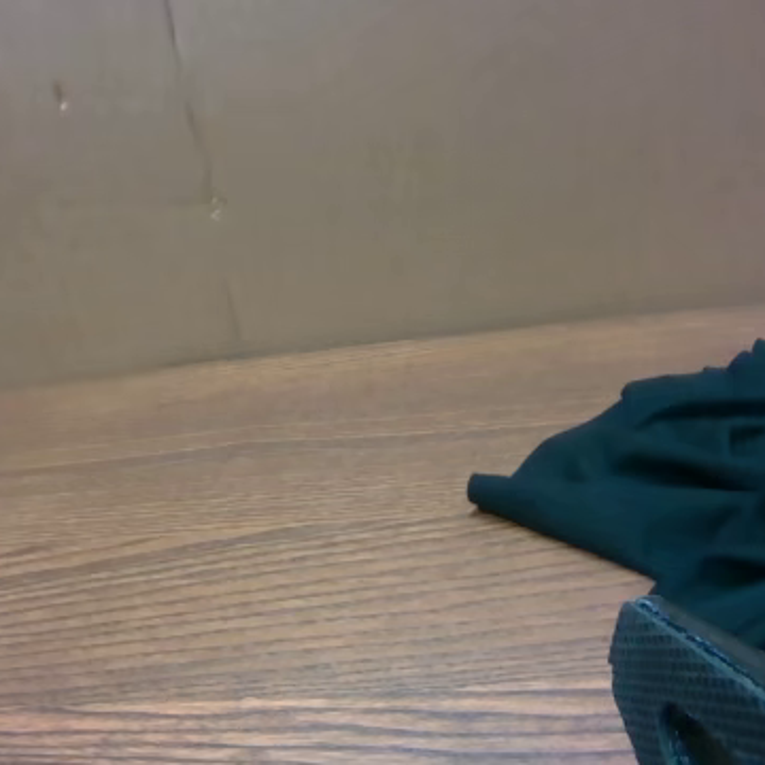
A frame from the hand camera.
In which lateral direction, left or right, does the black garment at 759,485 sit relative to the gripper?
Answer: Right
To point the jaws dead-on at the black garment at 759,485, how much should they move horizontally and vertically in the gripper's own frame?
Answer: Right by 236 millimetres, down by 121 millimetres
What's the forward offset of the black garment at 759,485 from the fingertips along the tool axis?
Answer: 221 millimetres
